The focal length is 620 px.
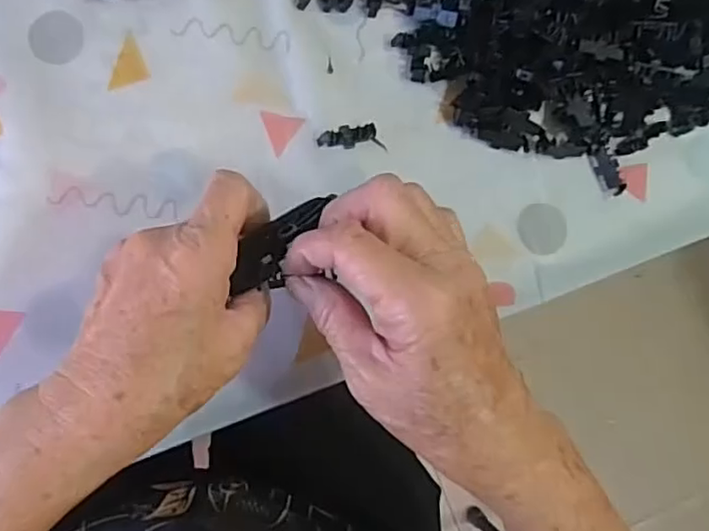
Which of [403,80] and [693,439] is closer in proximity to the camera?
[403,80]

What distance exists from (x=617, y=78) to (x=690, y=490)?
91.2cm

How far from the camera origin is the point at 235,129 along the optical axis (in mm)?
356

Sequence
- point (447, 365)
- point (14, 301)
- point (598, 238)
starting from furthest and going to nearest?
1. point (598, 238)
2. point (14, 301)
3. point (447, 365)

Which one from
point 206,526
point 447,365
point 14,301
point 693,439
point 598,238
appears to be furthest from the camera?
point 693,439

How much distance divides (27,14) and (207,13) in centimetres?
10.3

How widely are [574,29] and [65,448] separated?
0.354m

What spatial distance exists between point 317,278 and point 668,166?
26.3cm

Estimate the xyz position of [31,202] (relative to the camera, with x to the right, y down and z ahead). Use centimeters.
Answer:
(-18.1, -3.6, 32.6)

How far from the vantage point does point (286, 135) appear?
35.9 cm

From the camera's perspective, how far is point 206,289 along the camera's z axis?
0.828 ft

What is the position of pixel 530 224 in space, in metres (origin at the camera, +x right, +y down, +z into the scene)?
(0.105, -0.026, 0.390)

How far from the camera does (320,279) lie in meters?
0.271

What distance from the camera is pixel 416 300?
238mm

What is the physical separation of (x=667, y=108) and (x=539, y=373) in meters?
0.663

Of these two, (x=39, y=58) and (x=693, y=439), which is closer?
(x=39, y=58)

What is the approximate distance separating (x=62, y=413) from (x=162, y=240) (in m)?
0.077

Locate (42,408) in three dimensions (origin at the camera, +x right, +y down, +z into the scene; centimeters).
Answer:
(-12.3, 5.6, 23.4)

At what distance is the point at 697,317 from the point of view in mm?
1060

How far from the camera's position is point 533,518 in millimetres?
261

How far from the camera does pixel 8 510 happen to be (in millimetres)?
218

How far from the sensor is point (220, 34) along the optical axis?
0.358 m

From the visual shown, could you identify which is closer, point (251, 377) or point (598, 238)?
point (251, 377)
